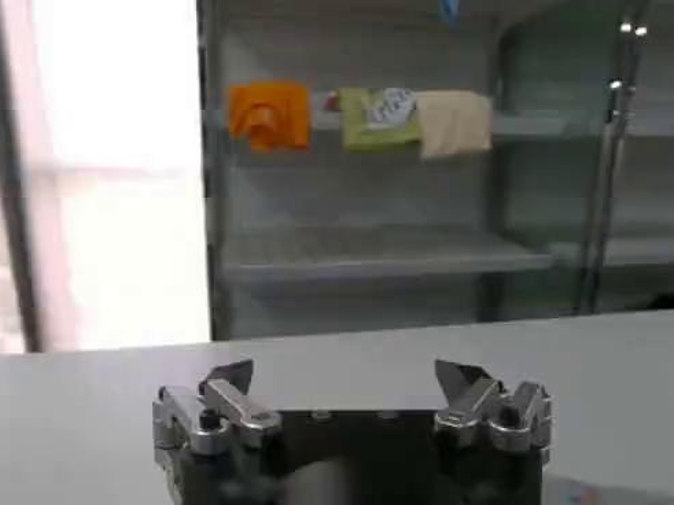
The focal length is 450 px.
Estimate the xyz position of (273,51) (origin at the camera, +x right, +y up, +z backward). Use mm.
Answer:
(-195, 618, -1389)

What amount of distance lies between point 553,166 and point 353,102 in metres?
0.628

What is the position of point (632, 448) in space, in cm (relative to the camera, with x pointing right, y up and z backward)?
(25.4, -16.9, -39.5)

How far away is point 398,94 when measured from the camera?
110.4 cm

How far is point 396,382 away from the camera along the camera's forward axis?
489 mm

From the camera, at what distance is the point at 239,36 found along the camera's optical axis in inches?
53.46

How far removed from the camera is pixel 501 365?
20.91 inches

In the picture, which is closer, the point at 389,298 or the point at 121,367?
the point at 121,367

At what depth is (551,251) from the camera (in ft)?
4.319

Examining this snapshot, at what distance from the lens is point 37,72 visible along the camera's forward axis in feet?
4.764

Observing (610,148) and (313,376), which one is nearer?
(313,376)

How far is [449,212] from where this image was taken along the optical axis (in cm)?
160.4

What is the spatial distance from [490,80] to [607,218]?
2.100 ft

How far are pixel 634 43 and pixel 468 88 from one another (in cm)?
54.2

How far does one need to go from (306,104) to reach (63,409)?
0.825 meters

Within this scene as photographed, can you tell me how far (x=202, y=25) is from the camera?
877 millimetres

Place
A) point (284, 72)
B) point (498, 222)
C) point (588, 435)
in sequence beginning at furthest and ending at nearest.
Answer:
point (498, 222) → point (284, 72) → point (588, 435)

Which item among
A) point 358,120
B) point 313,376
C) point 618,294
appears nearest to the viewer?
point 313,376

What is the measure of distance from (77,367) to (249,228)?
3.271ft

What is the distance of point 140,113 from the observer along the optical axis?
152.4 cm

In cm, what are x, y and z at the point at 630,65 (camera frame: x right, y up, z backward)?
(67.7, 43.2, -107.1)

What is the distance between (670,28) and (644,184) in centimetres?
53.4

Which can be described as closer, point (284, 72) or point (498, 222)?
point (284, 72)
